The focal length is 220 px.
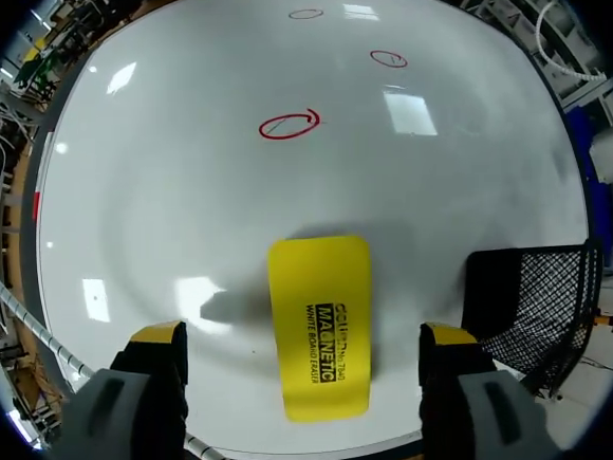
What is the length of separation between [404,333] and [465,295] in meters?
0.056

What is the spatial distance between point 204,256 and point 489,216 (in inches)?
8.51

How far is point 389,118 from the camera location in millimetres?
141

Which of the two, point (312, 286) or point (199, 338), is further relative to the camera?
point (199, 338)

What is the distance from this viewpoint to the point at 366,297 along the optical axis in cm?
10.3

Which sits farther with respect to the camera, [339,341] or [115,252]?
[115,252]

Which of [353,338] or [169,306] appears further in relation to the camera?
[169,306]

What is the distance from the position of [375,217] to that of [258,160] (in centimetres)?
8.2

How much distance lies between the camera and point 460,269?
5.21 inches

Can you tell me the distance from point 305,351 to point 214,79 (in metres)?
0.203

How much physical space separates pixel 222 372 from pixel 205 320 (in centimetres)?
4.0

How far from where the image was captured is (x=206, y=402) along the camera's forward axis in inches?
4.66

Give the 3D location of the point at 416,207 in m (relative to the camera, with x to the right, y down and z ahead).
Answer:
(0.074, -0.015, 0.135)

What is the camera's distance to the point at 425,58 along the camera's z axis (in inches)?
5.89

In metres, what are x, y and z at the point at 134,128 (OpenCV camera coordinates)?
(-0.149, -0.089, 0.136)

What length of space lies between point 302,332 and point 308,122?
129 mm

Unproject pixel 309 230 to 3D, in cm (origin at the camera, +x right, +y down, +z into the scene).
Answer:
(0.2, 0.0, 13.2)

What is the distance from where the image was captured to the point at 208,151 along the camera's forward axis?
0.135 metres

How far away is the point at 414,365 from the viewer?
0.125 meters

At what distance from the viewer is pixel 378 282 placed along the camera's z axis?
13.1cm

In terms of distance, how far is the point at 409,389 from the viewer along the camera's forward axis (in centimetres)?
12.3
